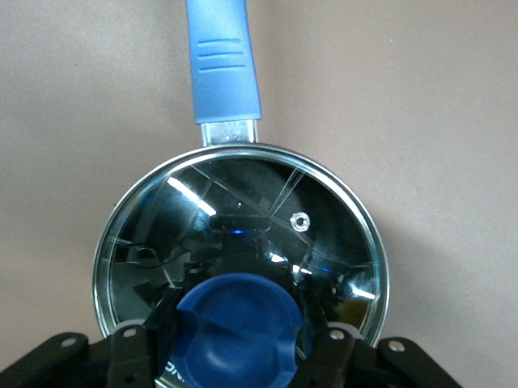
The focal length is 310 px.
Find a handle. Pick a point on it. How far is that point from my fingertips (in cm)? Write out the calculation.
Where the fingertips would meet: pixel (241, 315), depth ≈ 16.4 cm
Handle: pixel (225, 92), depth ≈ 16.8 cm
Forward = object depth - fingertip depth = 16.8 - 16.4 = 0.4 cm
Right of the fingertips ≈ -0.9 cm
Down from the fingertips ≈ -11.9 cm
Distance = √(forward² + right² + down²) = √(0.4² + (-0.9)² + (-11.9)²) = 11.9 cm
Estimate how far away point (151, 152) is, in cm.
25.3
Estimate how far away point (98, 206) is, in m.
0.259
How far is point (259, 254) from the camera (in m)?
0.181
